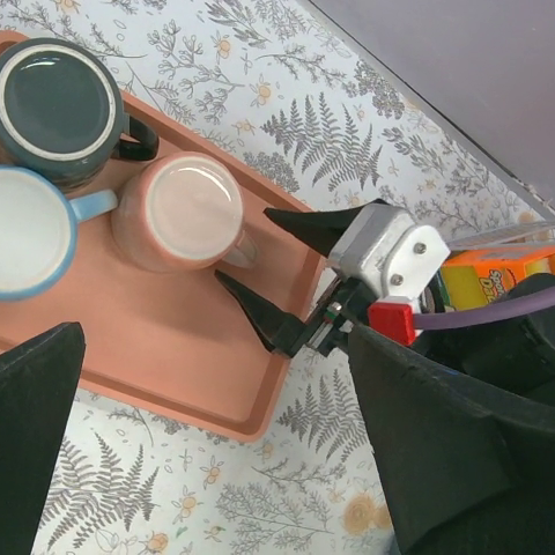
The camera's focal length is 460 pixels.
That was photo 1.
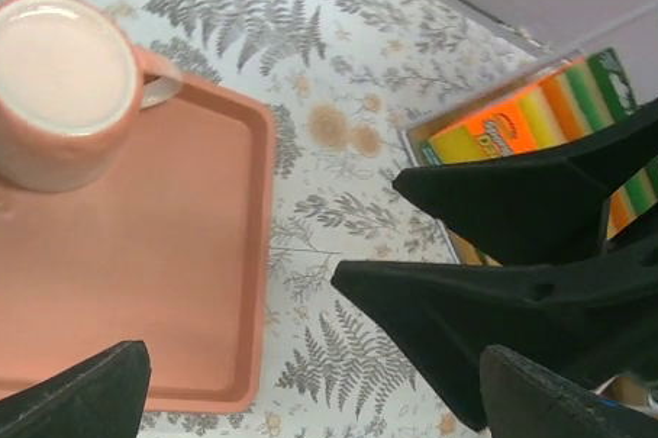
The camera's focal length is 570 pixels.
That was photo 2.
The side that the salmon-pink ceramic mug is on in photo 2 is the left.
